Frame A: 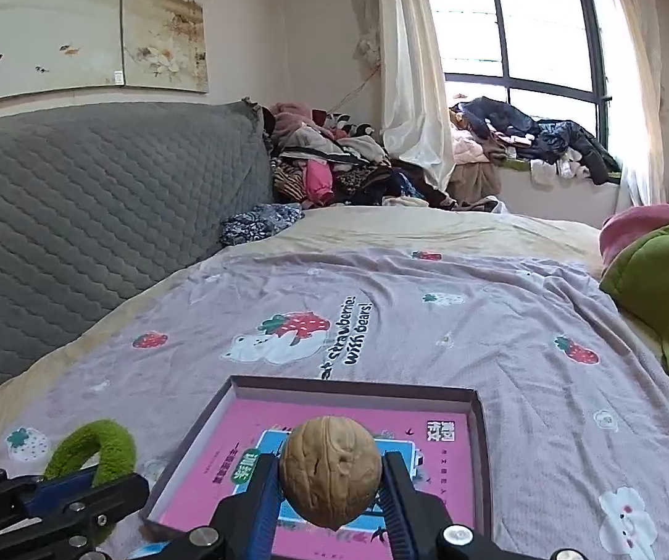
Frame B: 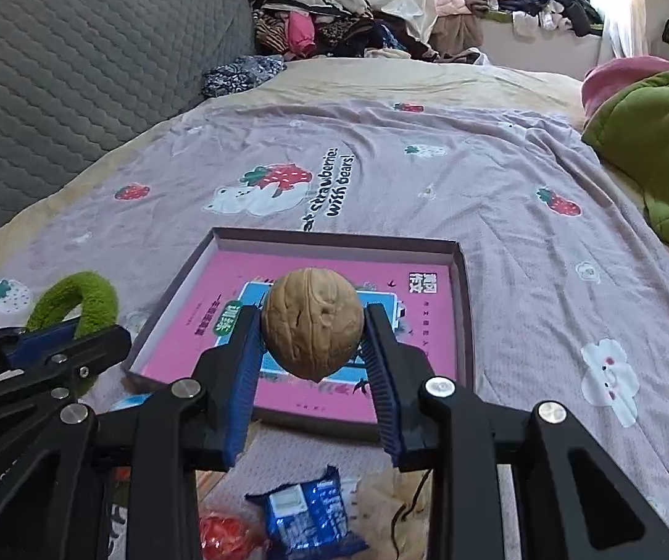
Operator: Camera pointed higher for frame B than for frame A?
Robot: no
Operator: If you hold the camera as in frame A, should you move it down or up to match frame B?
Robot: down
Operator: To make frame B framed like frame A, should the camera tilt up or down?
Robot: up
